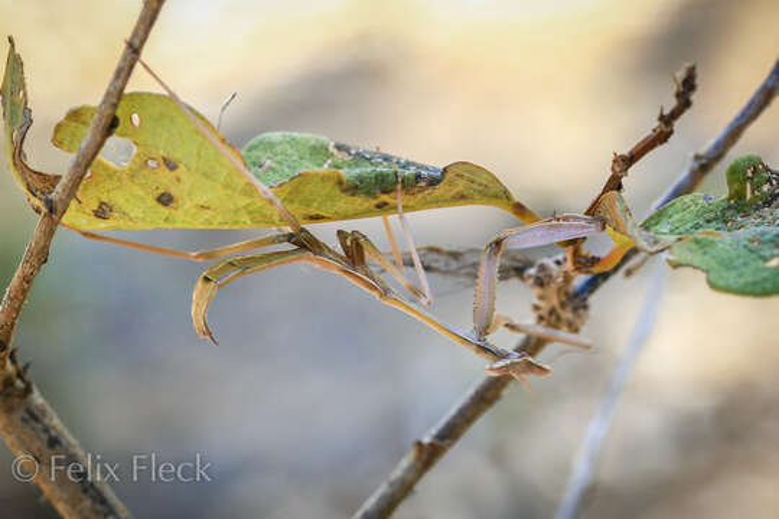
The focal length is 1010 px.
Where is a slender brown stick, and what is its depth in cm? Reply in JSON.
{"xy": [654, 136], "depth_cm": 11.8}
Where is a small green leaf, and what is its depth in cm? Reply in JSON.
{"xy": [729, 231], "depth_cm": 11.0}
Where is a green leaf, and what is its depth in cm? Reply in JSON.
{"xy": [273, 157], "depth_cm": 12.3}
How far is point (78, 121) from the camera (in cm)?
11.1
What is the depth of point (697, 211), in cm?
11.6
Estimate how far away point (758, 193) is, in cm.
11.7
